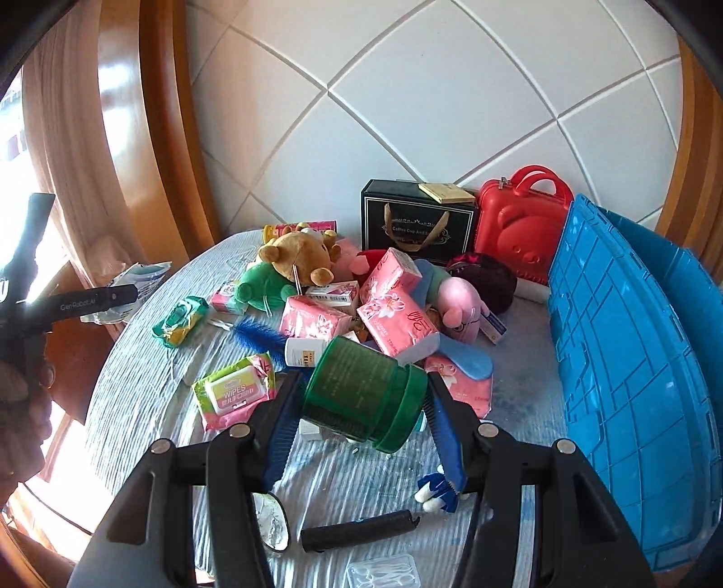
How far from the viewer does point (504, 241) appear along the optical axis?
568mm

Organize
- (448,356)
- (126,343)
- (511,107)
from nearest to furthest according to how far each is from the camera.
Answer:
(448,356)
(511,107)
(126,343)

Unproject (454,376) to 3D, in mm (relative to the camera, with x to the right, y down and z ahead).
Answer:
(148, 110, 413)

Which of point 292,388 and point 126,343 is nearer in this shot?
point 292,388

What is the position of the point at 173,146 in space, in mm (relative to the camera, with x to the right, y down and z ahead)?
(-590, -503, 620)

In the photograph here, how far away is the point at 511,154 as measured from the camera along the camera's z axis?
564 millimetres

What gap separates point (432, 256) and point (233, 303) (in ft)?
1.60

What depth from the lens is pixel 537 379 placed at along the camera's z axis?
448 mm

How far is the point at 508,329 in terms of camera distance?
543mm

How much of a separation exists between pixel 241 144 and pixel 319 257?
1.775 ft

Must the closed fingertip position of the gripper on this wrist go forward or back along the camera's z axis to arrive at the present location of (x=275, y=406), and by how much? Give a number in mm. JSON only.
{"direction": "back", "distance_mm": 41}

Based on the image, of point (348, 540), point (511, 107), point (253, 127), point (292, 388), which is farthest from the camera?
point (253, 127)

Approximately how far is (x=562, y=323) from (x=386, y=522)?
421 millimetres

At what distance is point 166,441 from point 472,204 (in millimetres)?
672

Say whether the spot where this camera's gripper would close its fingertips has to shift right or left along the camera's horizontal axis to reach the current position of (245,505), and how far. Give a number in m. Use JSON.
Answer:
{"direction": "left", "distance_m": 0.027}

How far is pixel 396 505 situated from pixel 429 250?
22.29 inches

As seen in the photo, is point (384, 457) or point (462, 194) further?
point (462, 194)

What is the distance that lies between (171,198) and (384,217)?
0.72 metres

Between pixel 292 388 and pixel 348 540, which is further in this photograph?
pixel 348 540

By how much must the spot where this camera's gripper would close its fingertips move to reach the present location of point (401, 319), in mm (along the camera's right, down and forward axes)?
(59, -18, 288)

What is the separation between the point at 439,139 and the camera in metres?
0.60

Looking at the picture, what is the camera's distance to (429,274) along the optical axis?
1.714ft

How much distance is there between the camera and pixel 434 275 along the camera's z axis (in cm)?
52.3

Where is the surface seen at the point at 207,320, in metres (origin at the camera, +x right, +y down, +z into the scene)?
(-0.357, 0.031, 0.578)

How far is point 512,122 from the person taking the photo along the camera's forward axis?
50.5cm

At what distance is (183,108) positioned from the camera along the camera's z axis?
1.770ft

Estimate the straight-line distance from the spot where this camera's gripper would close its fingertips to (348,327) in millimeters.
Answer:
354
